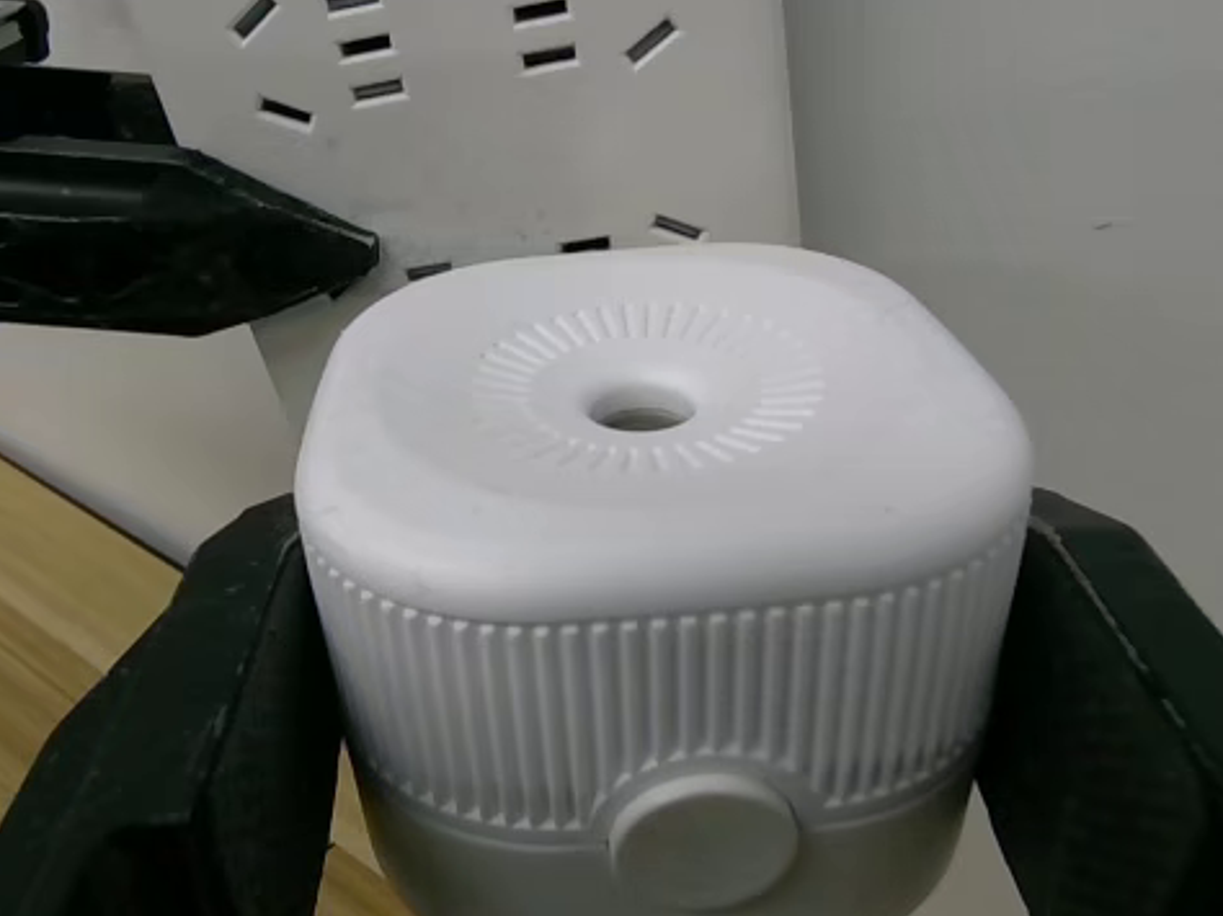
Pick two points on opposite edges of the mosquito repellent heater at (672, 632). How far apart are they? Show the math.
True span ≈ 4.9 cm
Edges: (323, 632), (1004, 632)
Span in pixels = 1004 - 323 = 681 px
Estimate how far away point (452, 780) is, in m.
0.07
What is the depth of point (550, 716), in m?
0.07
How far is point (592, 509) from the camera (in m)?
0.07
